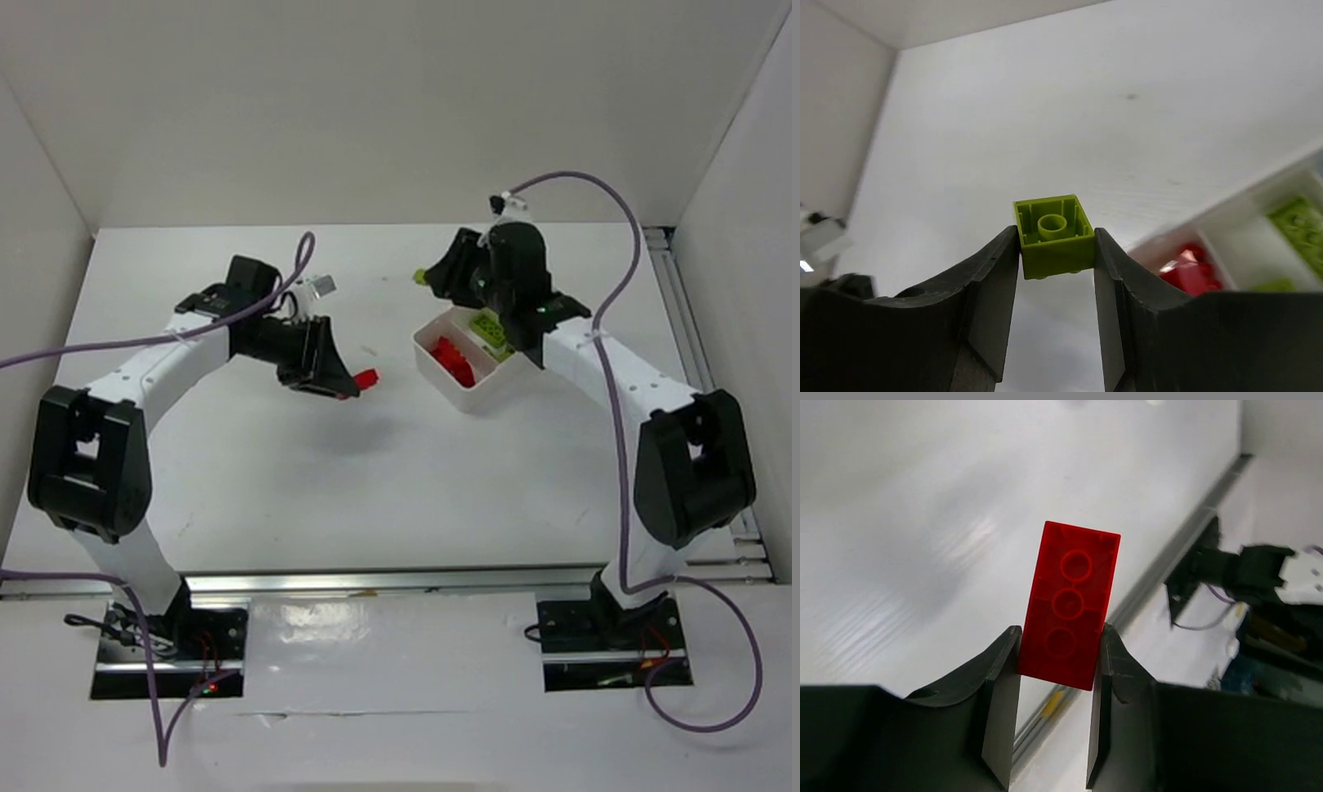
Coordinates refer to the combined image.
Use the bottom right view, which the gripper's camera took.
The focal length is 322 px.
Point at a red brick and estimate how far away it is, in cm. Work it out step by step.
Location: (1071, 600)
Endpoints: (1029, 598), (1106, 613)
Size in the image = sqrt((1106 - 1029)^2 + (613 - 598)^2) = 78 px
True size: about 3.2 cm
Distance = focal length * true size / size in the image = 322 * 3.2 / 78 = 13.2 cm
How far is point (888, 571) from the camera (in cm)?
21.5
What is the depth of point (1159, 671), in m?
0.608
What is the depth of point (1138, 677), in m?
0.087
